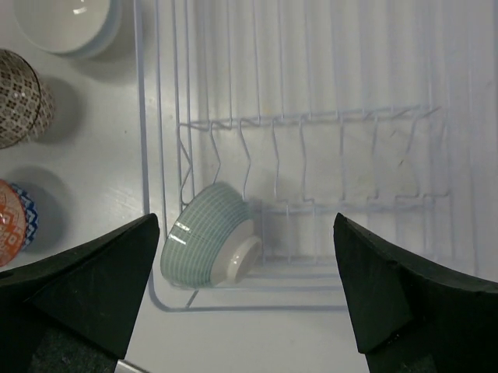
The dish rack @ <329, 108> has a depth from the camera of 36.7 centimetres.
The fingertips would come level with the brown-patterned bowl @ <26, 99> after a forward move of 21.4 centimetres.
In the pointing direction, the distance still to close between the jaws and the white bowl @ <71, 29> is 31.2 centimetres.
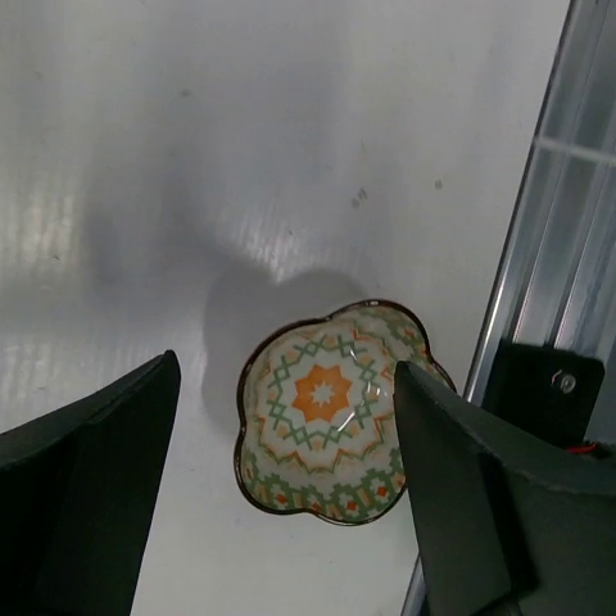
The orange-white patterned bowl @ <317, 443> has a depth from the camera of 22.6 centimetres.
